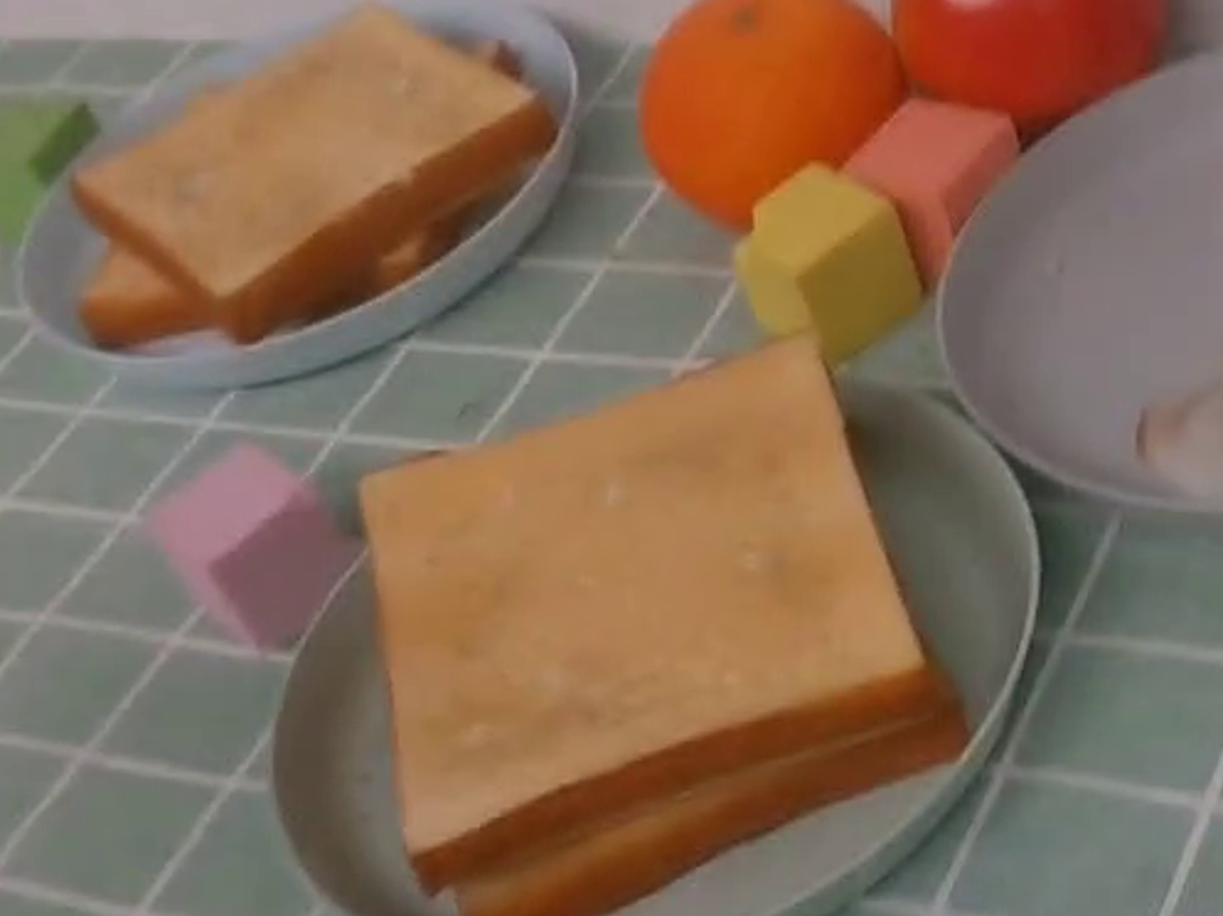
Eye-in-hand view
What gripper opening do I need for the top toast slice at (648, 629)?
a. 11.3 centimetres
b. 5.7 centimetres
c. 2.9 centimetres
d. 22.5 centimetres

a

What's the range from the camera to the top toast slice at (648, 629)?
a. 104.4 centimetres
b. 222.3 centimetres
c. 49.1 centimetres
d. 473.0 centimetres

c

